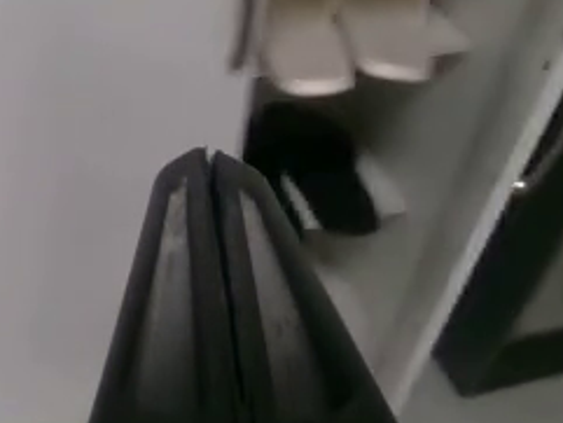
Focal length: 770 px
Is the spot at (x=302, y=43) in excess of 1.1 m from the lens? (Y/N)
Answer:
N.
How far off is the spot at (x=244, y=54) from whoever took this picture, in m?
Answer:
0.561 m.
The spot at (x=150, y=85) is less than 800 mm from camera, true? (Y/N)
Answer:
Y.
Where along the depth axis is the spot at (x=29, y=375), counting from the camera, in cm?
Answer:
73.6 cm.
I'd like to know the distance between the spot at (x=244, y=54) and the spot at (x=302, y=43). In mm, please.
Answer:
132 mm.
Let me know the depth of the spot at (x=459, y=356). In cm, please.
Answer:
115.4 cm.
